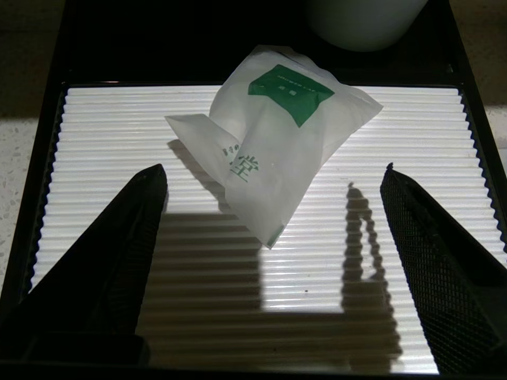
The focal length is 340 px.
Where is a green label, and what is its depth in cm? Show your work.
Pixel: (299, 94)
Opposite edges: (263, 74), (316, 109)
Apparent size = √((316 − 263)² + (109 − 74)²) = 64 px
True size ≈ 2.7 cm
Distance = focal length × true size / apparent size = 340 × 2.7 / 64 = 14.3 cm
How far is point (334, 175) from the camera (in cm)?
16.3
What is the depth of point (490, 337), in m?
0.069
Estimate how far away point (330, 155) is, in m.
0.157
